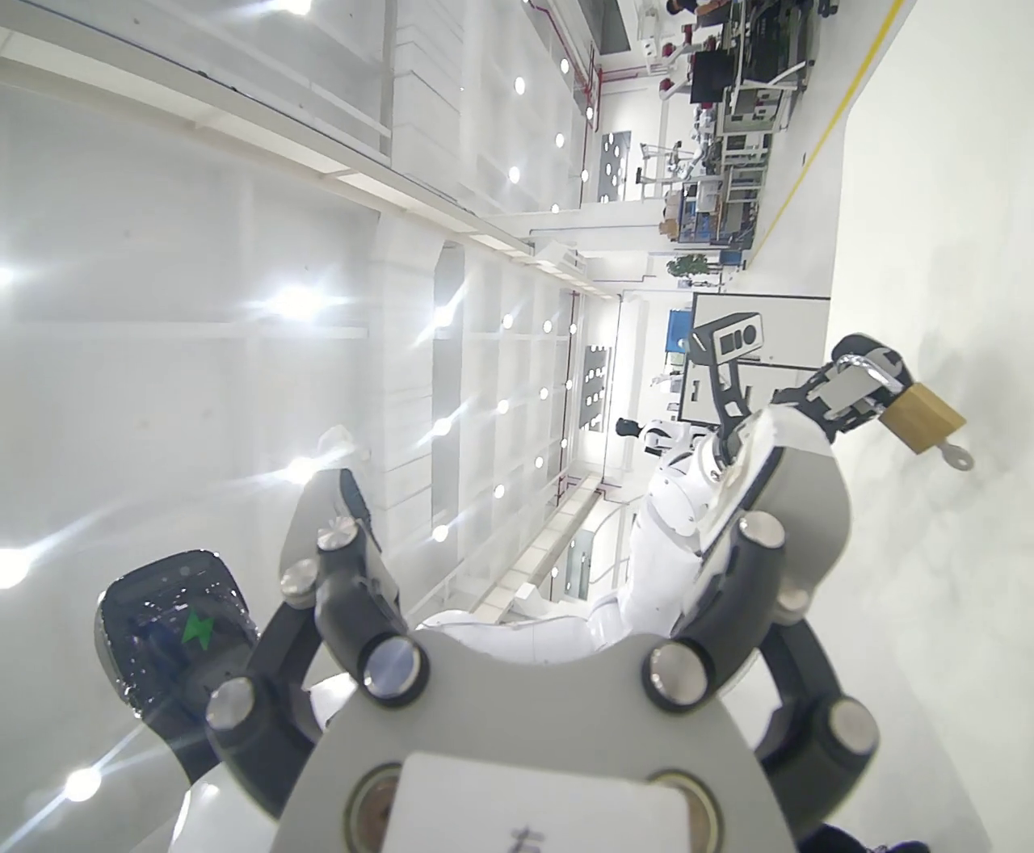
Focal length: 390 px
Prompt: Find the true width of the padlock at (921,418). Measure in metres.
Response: I'd estimate 0.037 m.

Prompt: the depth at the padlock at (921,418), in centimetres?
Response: Depth: 22.7 cm.

